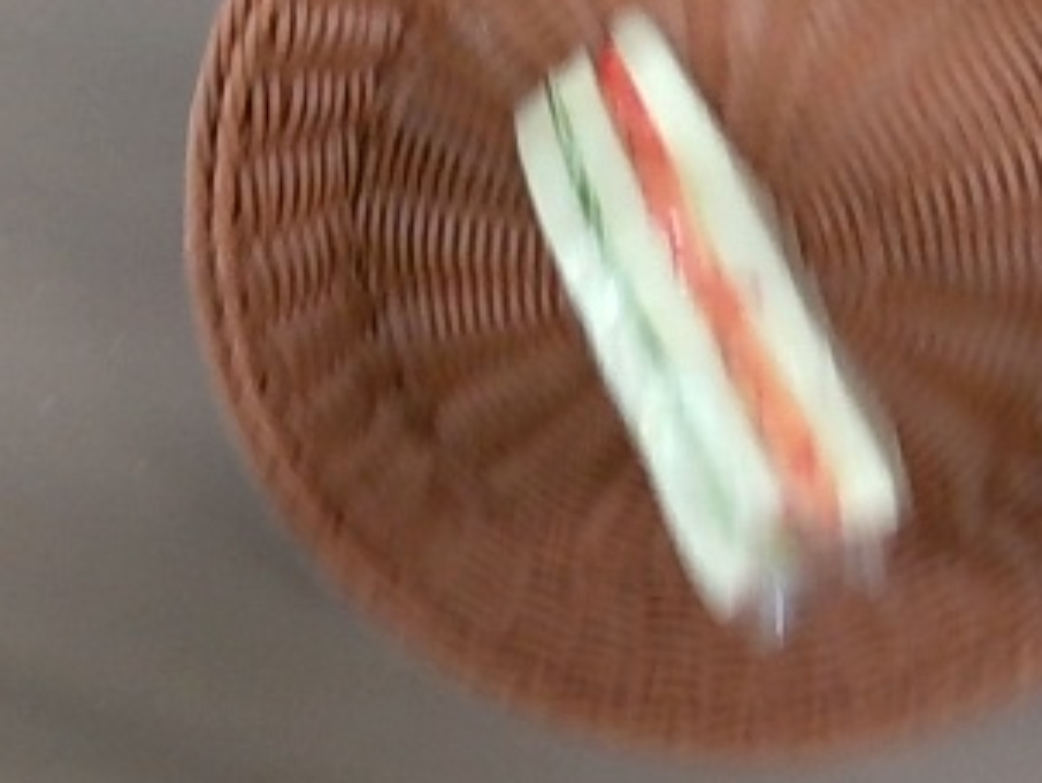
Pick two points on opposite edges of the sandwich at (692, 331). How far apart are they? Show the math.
Real span ≈ 5.1 cm
Opposite edges: (605, 381), (794, 274)
Span in the image = √((794 − 605)² + (381 − 274)²) = 217 px
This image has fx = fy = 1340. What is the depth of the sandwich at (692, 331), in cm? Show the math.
Depth = focal length × real span ÷ span in the image = 1340 × 5.1 ÷ 217 = 31.5 cm
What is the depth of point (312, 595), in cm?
46.3
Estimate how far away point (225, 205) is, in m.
0.35
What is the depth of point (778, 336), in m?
0.31
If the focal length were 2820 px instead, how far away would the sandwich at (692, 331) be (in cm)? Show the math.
Depth = focal length × real span ÷ span in the image = 2820 × 5.1 ÷ 217 = 66.3 cm
